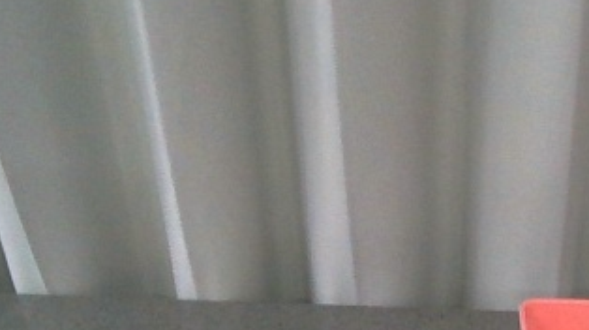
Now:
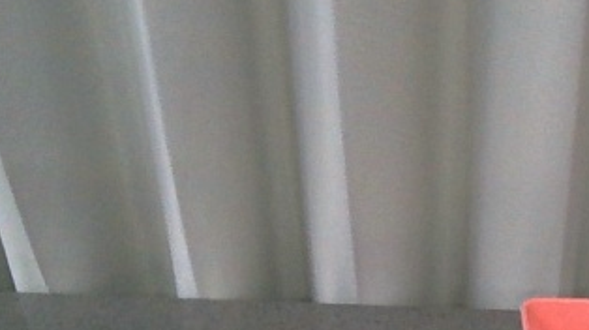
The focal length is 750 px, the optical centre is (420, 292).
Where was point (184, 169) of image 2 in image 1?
[183, 171]
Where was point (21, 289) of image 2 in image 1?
[21, 291]
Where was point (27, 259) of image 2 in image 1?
[26, 261]
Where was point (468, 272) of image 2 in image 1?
[466, 273]
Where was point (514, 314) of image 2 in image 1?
[513, 314]
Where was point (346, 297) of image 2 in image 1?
[344, 298]
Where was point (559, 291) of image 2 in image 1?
[558, 292]
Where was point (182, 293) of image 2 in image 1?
[182, 295]
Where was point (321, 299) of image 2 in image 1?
[320, 300]
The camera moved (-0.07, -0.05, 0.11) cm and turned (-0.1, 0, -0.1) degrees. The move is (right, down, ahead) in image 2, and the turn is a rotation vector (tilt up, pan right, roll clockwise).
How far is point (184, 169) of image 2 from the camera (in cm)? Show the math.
Match in image 1: (183, 171)
Lens distortion: small
Corrected for the turn = (183, 171) rotated by (0.1, 0, 0.1) degrees = (183, 169)
Disparity in x = 183 − 184 = -1 px, too small to triangulate
Depth ≈ 67.0 cm
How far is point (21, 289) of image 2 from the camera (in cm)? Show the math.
Match in image 1: (21, 291)
Lens distortion: small
Corrected for the turn = (21, 291) rotated by (0.1, 0, 0.1) degrees = (21, 289)
Disparity in x = 21 − 21 = 0 px, too small to triangulate
Depth ≈ 75.2 cm
